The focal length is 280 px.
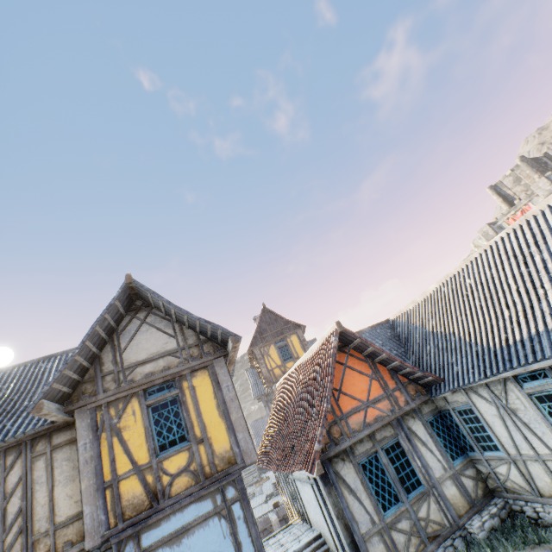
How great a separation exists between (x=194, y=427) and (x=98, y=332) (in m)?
3.74

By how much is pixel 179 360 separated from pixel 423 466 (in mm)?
7766

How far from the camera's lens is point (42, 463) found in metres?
7.26

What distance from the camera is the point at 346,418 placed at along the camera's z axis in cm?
773

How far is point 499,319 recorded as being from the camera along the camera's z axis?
7176 mm

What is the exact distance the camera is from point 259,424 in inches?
1524

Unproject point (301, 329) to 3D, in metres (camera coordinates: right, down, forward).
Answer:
(2.07, 4.32, 22.45)

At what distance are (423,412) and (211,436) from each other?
21.6ft

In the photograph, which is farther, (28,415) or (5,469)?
(28,415)

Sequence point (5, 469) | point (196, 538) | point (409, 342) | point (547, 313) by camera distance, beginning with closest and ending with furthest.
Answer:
1. point (547, 313)
2. point (196, 538)
3. point (5, 469)
4. point (409, 342)

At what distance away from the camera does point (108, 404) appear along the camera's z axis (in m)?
7.50

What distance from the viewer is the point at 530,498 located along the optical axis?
7.00 metres

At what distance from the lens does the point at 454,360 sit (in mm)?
8148

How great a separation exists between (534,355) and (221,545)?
26.9 ft

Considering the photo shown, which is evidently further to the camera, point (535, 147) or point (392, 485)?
point (535, 147)

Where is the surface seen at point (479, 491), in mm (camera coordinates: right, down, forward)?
(5858, 6180, 7926)

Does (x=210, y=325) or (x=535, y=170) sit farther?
(x=535, y=170)

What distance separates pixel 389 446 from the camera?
8.11 meters

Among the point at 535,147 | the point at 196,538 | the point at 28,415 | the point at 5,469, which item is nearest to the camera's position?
the point at 196,538

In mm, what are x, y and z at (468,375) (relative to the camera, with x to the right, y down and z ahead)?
(5192, 2683, 7434)

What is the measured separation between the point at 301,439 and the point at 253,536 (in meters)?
2.54

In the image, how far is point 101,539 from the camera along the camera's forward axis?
20.0 ft

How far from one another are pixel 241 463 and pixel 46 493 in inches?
194
